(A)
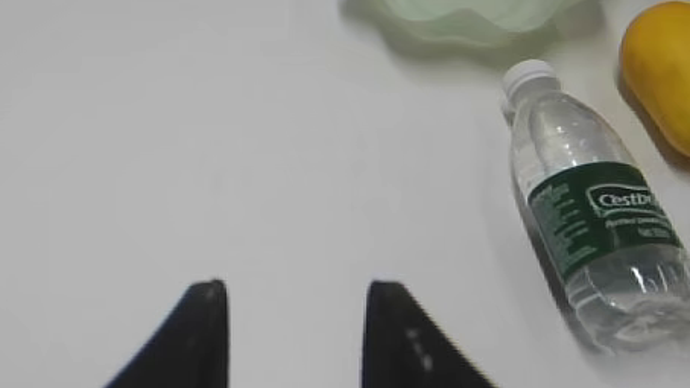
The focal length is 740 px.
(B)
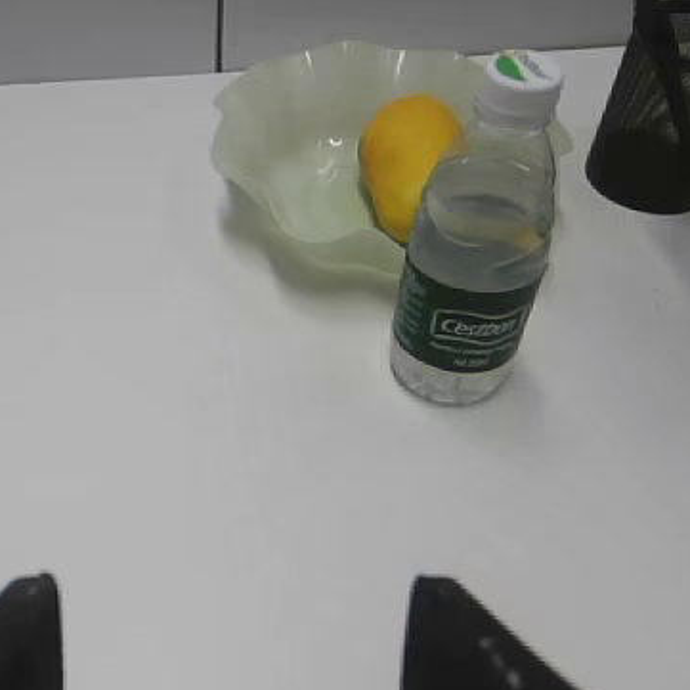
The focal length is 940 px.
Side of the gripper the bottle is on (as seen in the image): right
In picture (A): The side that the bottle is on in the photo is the right.
